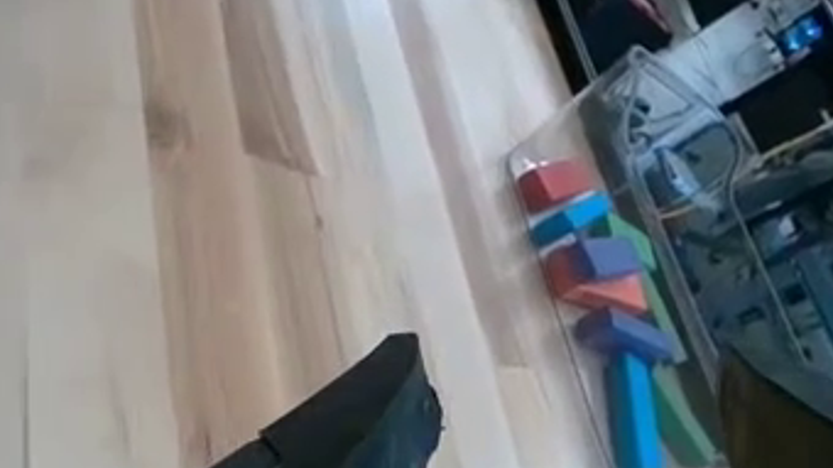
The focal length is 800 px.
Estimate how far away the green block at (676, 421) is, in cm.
53.6
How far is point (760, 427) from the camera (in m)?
0.09
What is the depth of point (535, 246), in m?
0.49
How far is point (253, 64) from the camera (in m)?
0.36
